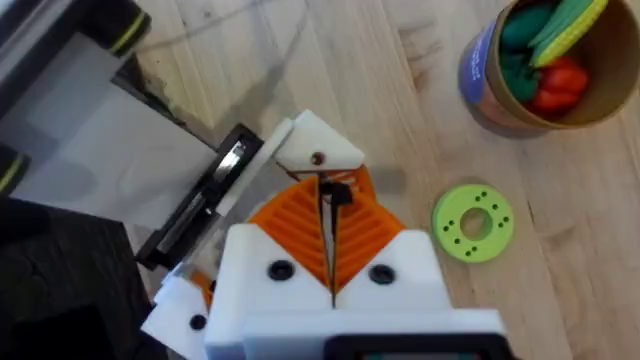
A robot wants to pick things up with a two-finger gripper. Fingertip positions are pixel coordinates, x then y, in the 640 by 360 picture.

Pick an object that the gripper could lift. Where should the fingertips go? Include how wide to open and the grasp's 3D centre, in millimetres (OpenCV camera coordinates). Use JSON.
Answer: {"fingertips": [[452, 265], [467, 223]], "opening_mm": 51, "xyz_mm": [156, 81, 422]}

